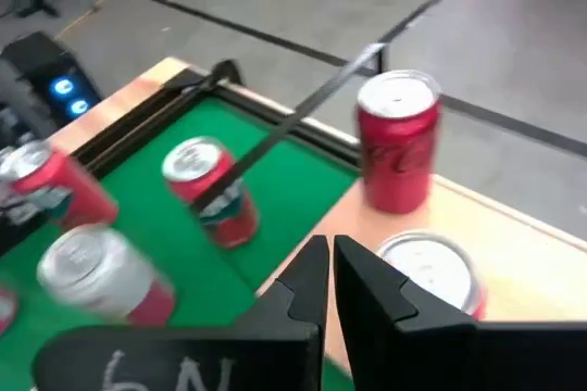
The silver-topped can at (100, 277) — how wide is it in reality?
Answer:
6.6 centimetres
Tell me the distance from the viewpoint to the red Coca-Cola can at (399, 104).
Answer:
25.5 centimetres
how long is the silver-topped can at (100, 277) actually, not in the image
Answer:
11.9 centimetres
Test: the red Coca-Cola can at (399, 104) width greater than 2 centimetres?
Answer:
Yes
